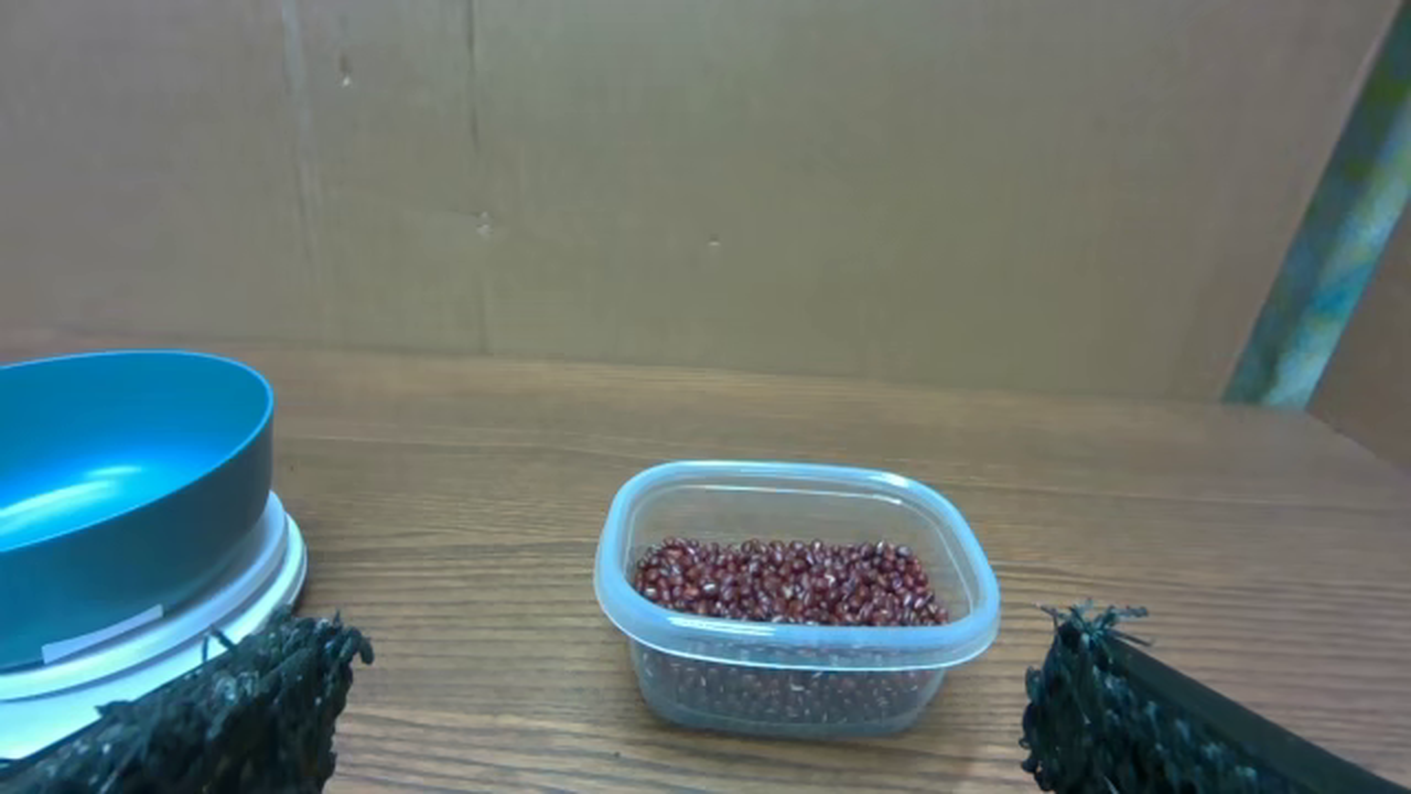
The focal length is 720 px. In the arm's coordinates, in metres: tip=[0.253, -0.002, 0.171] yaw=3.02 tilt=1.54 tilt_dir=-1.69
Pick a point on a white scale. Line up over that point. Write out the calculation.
White scale: at (115, 662)
Where the gripper would land: below the image
Error right in the image ~ -0.209 m
Error up in the image ~ 0.121 m
Image right, in the arm's axes = (cos(yaw), sin(yaw)) = (cos(3.02), sin(3.02)) = (-0.993, 0.121)
Image up, in the arm's axes = (-sin(yaw), cos(yaw)) = (-0.121, -0.993)
Move = error right * image right + error up * image up = -0.209 * (-0.993, 0.121) + 0.121 * (-0.121, -0.993) = (0.193, -0.145) m
New position = tip + move = (0.253, -0.002) + (0.193, -0.145) = (0.446, -0.147) m
Length of the move = sqrt(0.193**2 + (-0.145)**2) = 0.241 m
Lined up to begin with (within 0.02 m)? 0.241 >= 0.02, so no
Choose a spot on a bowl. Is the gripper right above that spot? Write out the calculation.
Bowl: at (135, 426)
Where the gripper would land: below the image
Error right in the image ~ -0.277 m
Error up in the image ~ 0.238 m
Image right, in the arm's axes = (cos(yaw), sin(yaw)) = (cos(3.02), sin(3.02)) = (-0.993, 0.121)
Image up, in the arm's axes = (-sin(yaw), cos(yaw)) = (-0.121, -0.993)
Move = error right * image right + error up * image up = -0.277 * (-0.993, 0.121) + 0.238 * (-0.121, -0.993) = (0.246, -0.270) m
New position = tip + move = (0.253, -0.002) + (0.246, -0.270) = (0.499, -0.272) m
Length of the move = sqrt(0.246**2 + (-0.270)**2) = 0.365 m
Lined up (within 0.02 m)? 0.365 >= 0.02, so no
